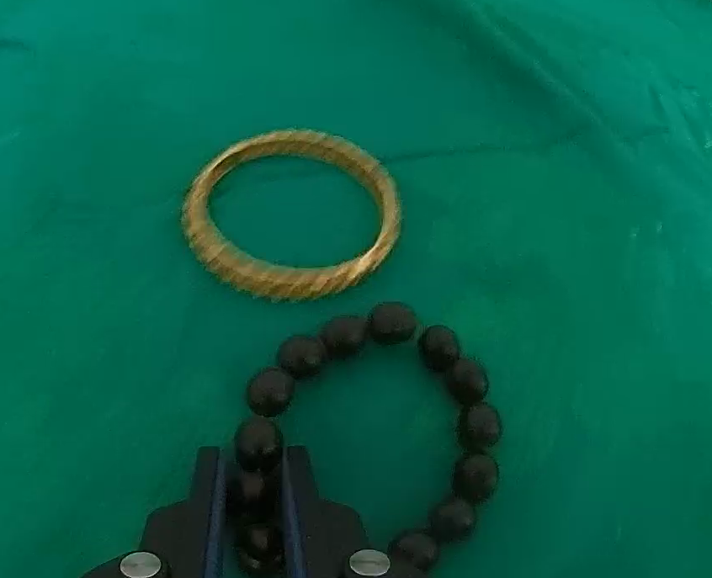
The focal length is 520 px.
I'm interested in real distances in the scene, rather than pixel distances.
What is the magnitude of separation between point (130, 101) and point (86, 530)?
0.565 ft

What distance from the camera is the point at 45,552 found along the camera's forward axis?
0.105 metres

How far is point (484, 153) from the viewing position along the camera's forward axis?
206 mm

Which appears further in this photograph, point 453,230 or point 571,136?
point 571,136

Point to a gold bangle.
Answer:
[203,221]

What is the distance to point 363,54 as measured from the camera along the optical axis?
0.233 m

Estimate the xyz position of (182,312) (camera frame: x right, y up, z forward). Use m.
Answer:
(-0.052, -0.007, 0.149)

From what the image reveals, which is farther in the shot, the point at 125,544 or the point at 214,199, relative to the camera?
the point at 214,199

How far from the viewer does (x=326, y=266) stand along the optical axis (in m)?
0.166

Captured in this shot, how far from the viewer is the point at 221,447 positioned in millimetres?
130

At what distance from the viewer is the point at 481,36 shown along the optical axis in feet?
0.787

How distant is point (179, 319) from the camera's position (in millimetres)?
148

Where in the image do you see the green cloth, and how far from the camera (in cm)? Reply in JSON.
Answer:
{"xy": [1, 364], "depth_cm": 13.0}

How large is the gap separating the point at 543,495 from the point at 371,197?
114 mm

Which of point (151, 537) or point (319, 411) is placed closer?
point (151, 537)

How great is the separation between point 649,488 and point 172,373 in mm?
158

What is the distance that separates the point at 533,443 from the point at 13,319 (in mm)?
167

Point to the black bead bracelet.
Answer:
(472, 427)

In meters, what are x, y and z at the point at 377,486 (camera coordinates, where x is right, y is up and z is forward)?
(0.007, -0.052, 0.131)

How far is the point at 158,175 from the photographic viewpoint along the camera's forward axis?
0.580ft
